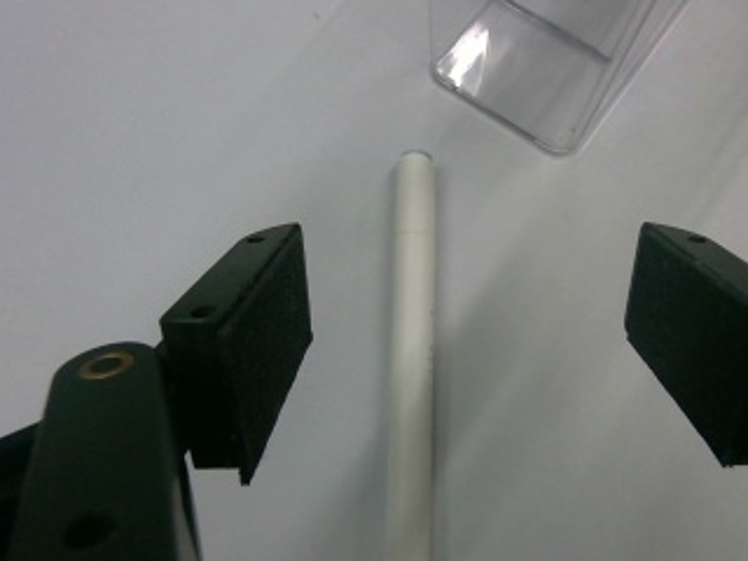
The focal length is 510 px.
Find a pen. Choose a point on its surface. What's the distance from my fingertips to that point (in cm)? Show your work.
Where the fingertips would meet: at (480, 289), depth ~ 11.2 cm
Pen: at (412, 351), depth ~ 15.4 cm
Forward = object depth - fingertip depth = 15.4 - 11.2 = 4.2 cm
Right of the fingertips ~ -1.7 cm
Down from the fingertips ~ 1.9 cm
Straight-line distance = sqrt(forward**2 + right**2 + down**2) = sqrt(4.2**2 + (-1.7)**2 + 1.9**2) = 4.9 cm
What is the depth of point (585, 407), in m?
0.157
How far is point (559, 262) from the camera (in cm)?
16.9
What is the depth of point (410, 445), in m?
0.150
